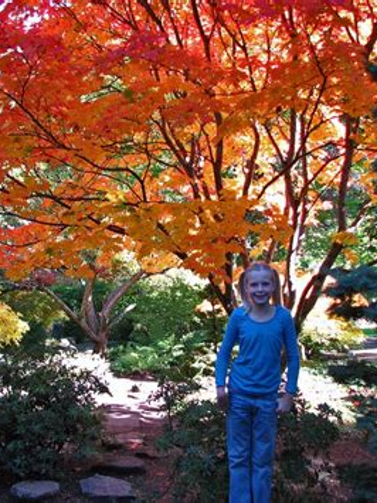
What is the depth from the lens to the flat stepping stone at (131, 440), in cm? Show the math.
Edges: (115, 438), (144, 435)
Actual size across the line of sight ≈ 31.4 cm
Apparent size = sqrt((144 - 115)^2 + (438 - 435)^2) = 29 px
Focal length ≈ 590 px
Distance from the camera = focal length * actual size / apparent size = 590 * 31.4 / 29 = 638.8 cm
